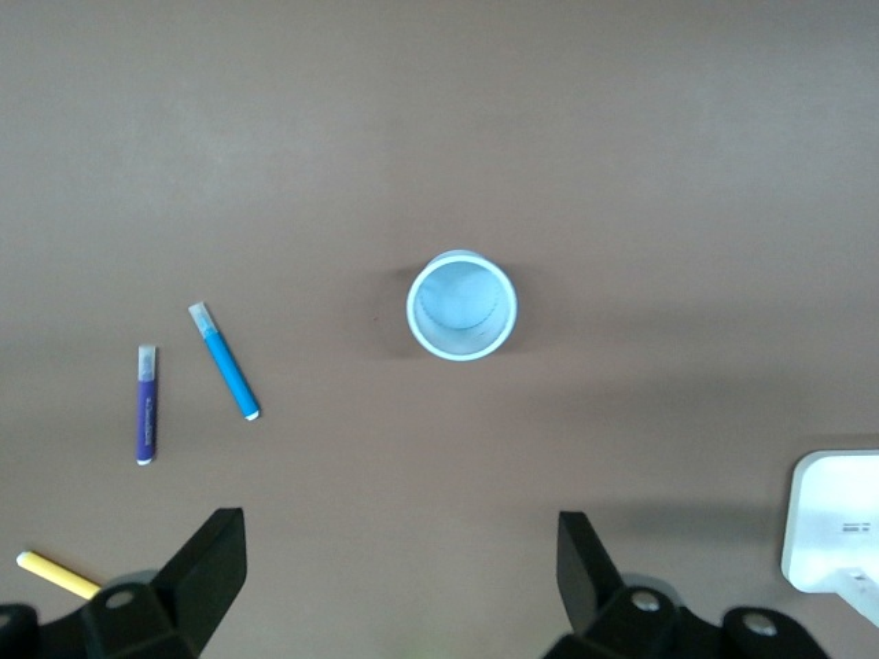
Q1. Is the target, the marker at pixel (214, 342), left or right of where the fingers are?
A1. left

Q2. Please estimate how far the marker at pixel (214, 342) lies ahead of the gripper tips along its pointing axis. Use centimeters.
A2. 38.6

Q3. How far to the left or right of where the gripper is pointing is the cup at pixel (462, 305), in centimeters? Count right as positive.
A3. 3.4

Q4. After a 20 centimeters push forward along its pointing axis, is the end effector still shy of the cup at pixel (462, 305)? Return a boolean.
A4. true

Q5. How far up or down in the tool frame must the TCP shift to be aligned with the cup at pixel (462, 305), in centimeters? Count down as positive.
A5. -4.2

